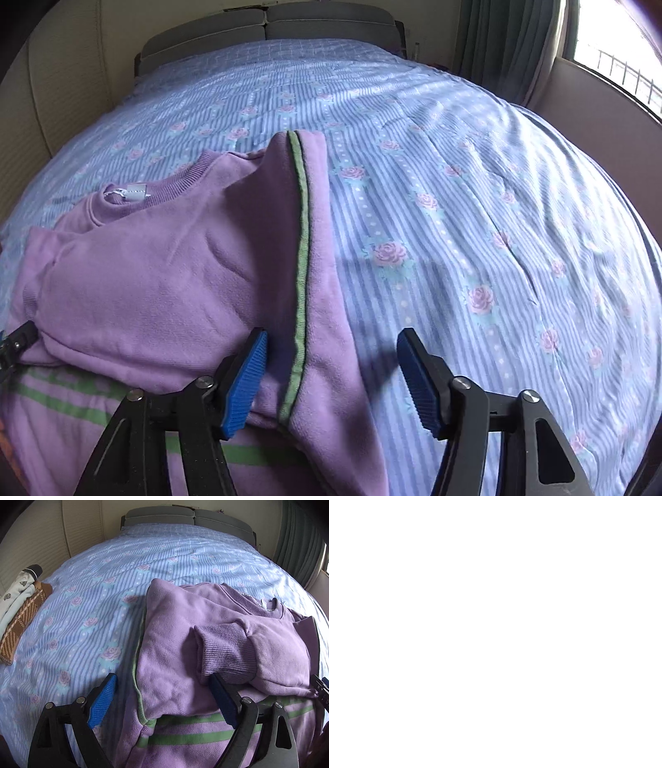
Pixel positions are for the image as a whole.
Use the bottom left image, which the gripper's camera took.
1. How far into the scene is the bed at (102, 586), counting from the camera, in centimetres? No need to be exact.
19 centimetres
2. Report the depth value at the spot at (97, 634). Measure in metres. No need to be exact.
0.14 metres
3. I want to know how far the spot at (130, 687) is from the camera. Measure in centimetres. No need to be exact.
11 centimetres
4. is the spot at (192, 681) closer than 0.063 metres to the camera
No
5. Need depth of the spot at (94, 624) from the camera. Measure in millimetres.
154 millimetres
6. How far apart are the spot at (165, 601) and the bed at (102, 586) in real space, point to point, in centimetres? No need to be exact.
14 centimetres
